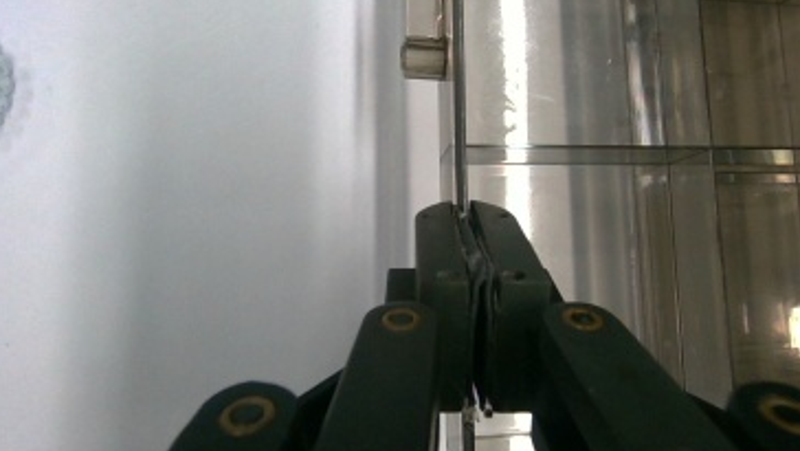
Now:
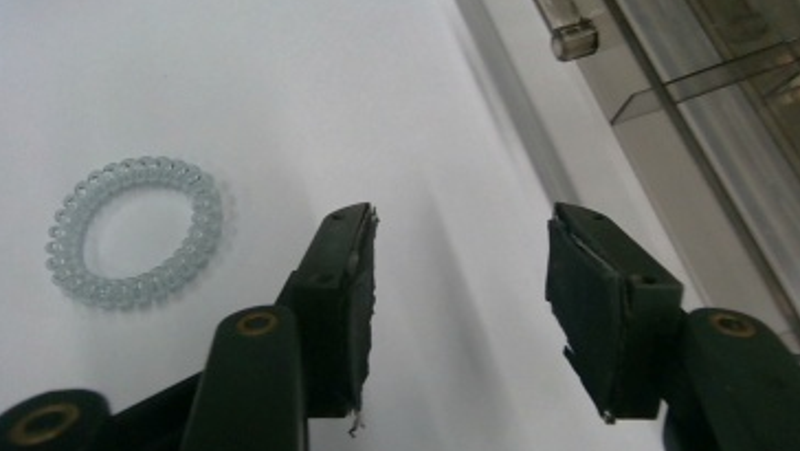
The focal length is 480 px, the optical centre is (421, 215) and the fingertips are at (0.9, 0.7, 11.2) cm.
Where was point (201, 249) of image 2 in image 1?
out of view
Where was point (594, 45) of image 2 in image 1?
[442, 71]
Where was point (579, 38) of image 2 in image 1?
[427, 58]
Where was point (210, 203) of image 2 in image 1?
out of view
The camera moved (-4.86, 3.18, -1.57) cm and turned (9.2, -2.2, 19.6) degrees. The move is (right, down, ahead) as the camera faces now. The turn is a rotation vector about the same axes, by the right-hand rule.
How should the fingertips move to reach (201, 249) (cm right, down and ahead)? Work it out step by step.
Match in image 1: out of view, so can't triangulate
Depth by eye ≈ 15.4 cm
Right of the camera = (x - centre x) × depth / focal length = (201 - 421) × 15.4 / 480 = -7.1 cm
Down from the camera = (y - centre y) × depth / focal length = (249 - 215) × 15.4 / 480 = 1.1 cm
From the fingertips = (right, down, depth) - fingertips = (-7.1, 1.1, 15.4) - (0.9, 0.7, 11.2) = (-8.0, 0.4, 4.2) cm
Would the fingertips close on that exact spot? no
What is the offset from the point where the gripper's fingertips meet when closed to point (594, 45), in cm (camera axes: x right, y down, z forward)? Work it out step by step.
Match in image 1: (442, 71)
Lens distortion: small
With the camera's turn undone = (442, 71) rotated by (-9.2, 2.2, -19.6) degrees = (424, 149)
Disparity in x = 424 - 594 = -170 px
Pixels from centre = 424 - 421 = 3 px
Depth = (focal length × move right - pixels from centre × move ahead) / disparity = (480 × (-4.86) - 3 × (-1.57)) / (-170) = (-2332.8 - (-4.71)) / (-170) = -2328.09 / (-170) = 13.7 cm
Right of the camera = (x - centre x) × depth / focal length = (594 - 421) × 13.7 / 480 = 4.9 cm
Down from the camera = (y - centre y) × depth / focal length = (45 - 215) × 13.7 / 480 = -4.9 cm
From the fingertips = (right, down, depth) - fingertips = (4.9, -4.9, 13.7) - (0.9, 0.7, 11.2) = (4.0, -5.6, 2.5) cm
Would the fingertips close on that exact spot? no
